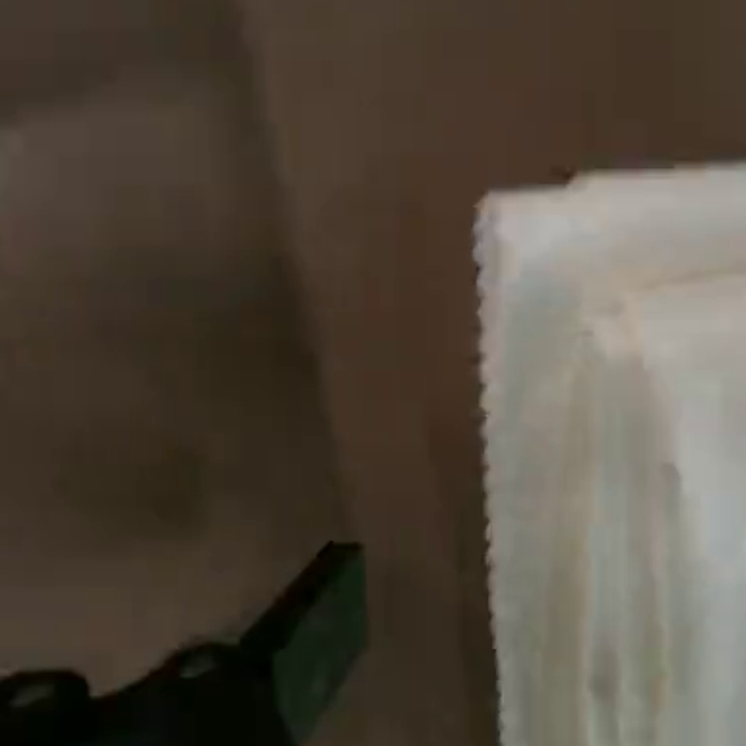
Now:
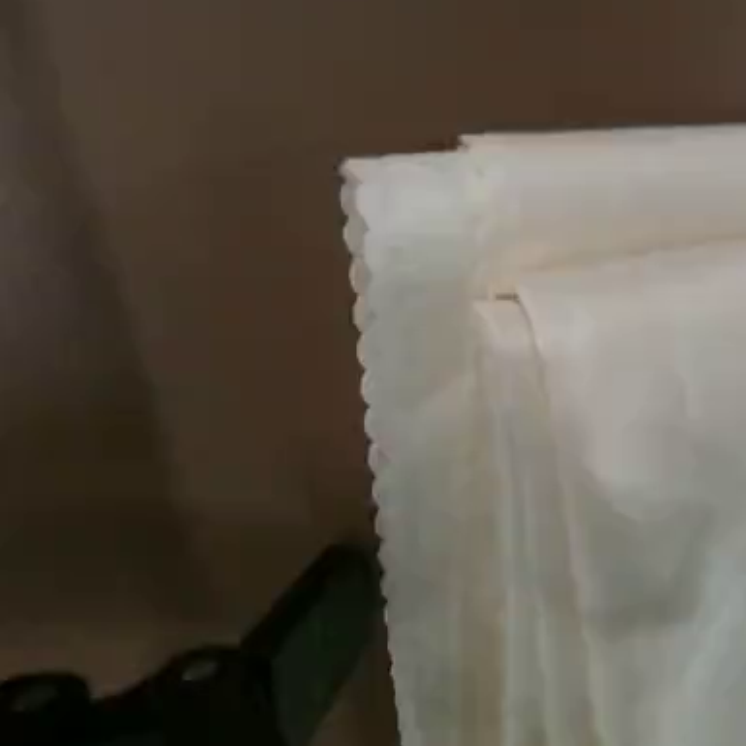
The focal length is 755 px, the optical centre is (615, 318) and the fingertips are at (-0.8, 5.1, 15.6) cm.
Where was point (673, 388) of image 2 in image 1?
[739, 392]
